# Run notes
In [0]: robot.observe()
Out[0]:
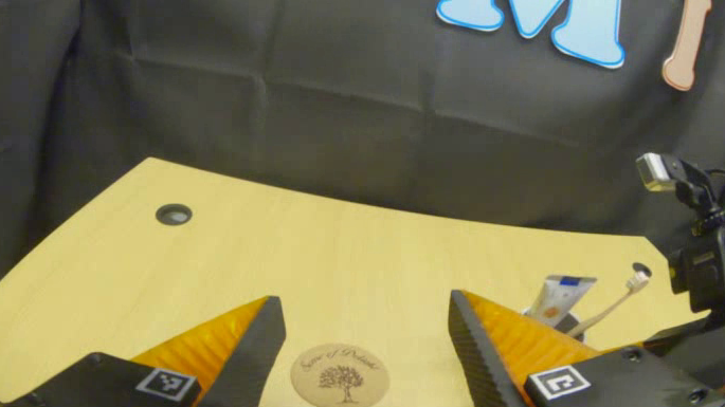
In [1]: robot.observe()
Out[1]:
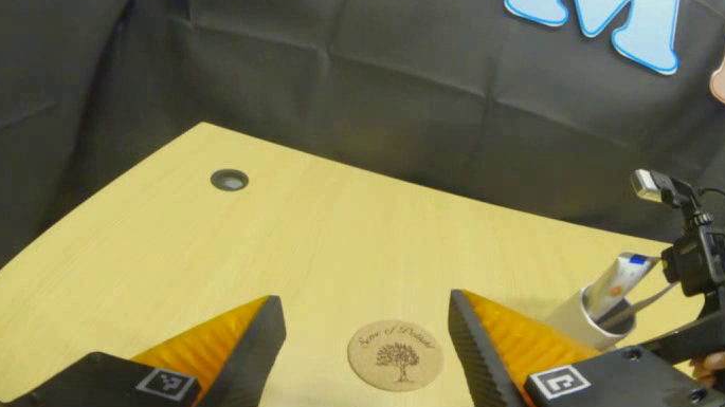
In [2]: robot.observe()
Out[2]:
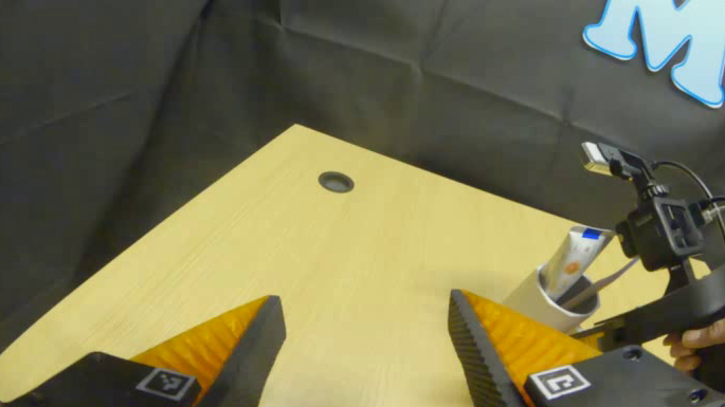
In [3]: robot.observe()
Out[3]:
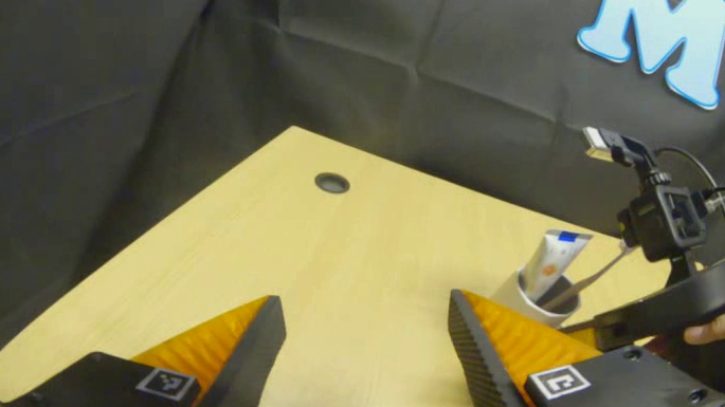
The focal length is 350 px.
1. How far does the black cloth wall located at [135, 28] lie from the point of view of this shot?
It's roughly 568 mm from the lens.
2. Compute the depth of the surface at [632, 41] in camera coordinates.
I'd estimate 492 mm.
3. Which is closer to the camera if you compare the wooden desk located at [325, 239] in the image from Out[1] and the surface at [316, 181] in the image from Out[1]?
It looks like the wooden desk located at [325, 239] in the image from Out[1] is nearer.
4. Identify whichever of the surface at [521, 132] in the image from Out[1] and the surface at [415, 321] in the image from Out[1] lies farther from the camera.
That would be the surface at [521, 132] in the image from Out[1].
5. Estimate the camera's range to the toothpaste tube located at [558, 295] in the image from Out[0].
It's about 256 mm away.
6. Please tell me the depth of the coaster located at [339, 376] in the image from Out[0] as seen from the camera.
325 mm, roughly.
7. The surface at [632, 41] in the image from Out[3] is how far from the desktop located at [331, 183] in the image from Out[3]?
Just about 755 mm.
